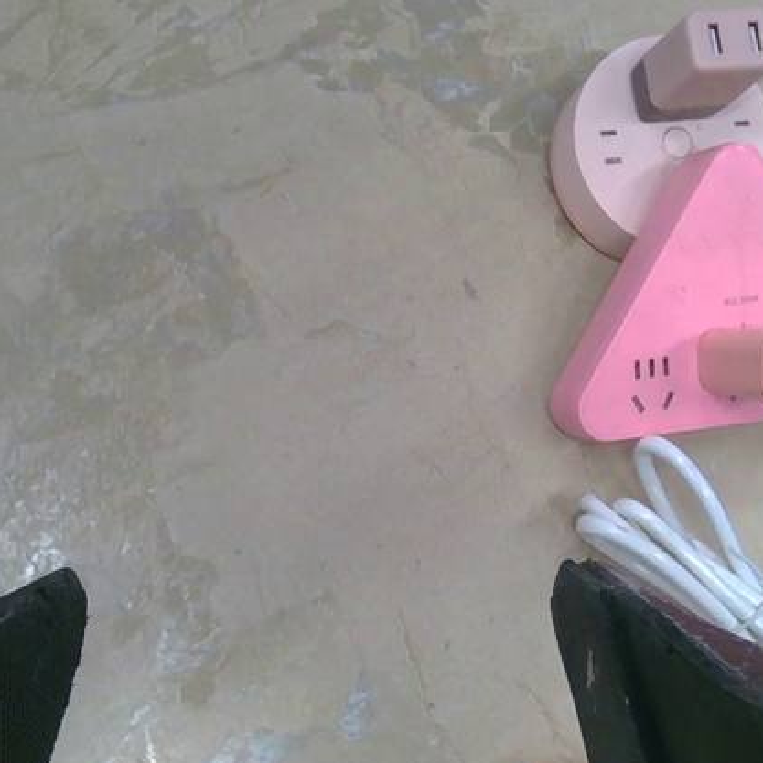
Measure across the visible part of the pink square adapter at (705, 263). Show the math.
True size ≈ 11.4 cm
Endpoints: (690, 155), (728, 425)
Size in the image = √((728 - 690)² + (425 - 155)²) = 273 px
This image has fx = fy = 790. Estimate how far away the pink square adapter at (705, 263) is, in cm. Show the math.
Depth = focal length · true size / size in the image = 790 · 11.4 / 273 = 33.0 cm
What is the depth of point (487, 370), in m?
0.354
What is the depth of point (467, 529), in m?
0.335
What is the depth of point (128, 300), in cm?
34.2
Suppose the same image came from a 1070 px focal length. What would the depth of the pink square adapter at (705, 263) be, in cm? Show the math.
Depth = focal length · true size / size in the image = 1070 · 11.4 / 273 = 44.7 cm
